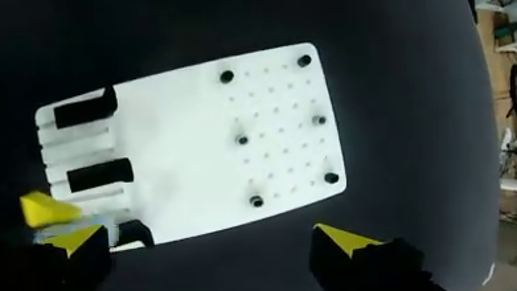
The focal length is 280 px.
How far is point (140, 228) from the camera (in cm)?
22.2
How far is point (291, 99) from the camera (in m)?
0.267
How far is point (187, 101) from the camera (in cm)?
25.8
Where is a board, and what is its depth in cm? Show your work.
Pixel: (213, 140)
Opposite edges: (172, 71), (212, 231)
Size in pixels = √((212 - 172)² + (231 - 71)²) = 165 px
True size ≈ 15.8 cm
Depth = focal length × true size / size in pixels = 280 × 15.8 / 165 = 26.8 cm
